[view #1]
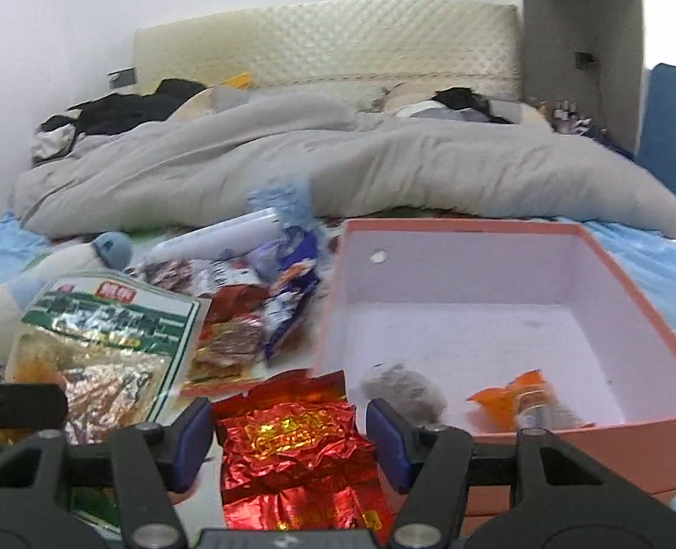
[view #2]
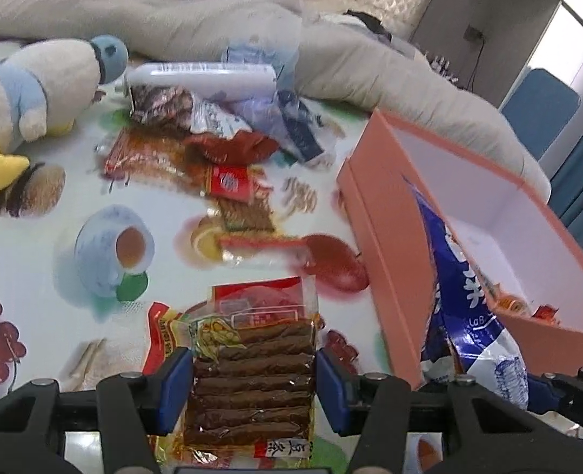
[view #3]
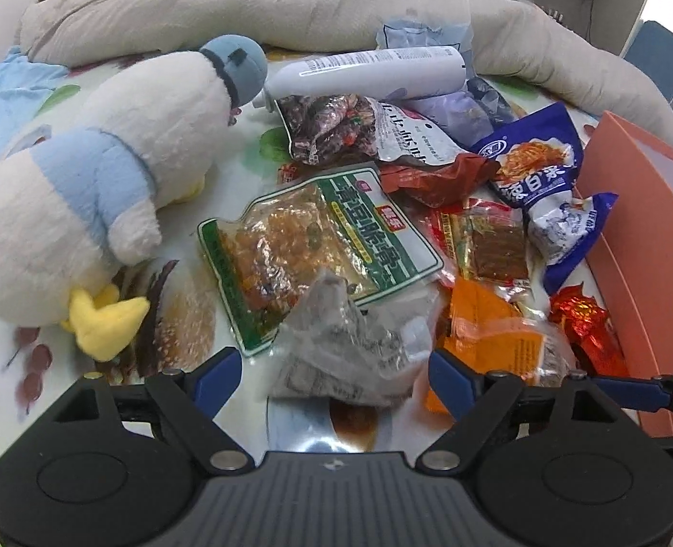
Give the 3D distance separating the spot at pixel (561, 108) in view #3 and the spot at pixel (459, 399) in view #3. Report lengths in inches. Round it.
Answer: 12
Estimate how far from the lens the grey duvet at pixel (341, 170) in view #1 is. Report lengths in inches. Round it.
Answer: 32
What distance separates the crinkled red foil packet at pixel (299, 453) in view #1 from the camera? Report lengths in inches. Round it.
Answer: 5
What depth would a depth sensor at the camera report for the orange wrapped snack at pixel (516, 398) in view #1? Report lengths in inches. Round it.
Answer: 14
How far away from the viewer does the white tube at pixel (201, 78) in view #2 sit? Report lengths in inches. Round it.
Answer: 21
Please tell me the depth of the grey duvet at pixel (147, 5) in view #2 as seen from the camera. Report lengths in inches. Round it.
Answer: 24
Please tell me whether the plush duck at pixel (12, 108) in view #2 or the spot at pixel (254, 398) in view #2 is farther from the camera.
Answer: plush duck at pixel (12, 108) in view #2
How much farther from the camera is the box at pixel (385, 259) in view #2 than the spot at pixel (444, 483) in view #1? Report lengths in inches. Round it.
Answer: 13
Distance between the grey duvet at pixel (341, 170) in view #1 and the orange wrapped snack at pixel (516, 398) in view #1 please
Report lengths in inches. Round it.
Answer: 22
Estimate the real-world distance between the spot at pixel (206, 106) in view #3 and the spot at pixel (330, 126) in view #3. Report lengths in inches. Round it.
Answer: 4
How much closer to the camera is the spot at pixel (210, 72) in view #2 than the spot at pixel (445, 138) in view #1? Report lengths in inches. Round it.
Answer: 14
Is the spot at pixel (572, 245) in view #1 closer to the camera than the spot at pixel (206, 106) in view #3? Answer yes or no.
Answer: No
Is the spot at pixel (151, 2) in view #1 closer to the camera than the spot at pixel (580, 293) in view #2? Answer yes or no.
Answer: No
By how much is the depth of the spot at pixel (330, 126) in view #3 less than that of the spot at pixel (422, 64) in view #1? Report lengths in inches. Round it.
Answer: 61
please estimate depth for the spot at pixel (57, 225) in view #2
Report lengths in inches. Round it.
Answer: 12
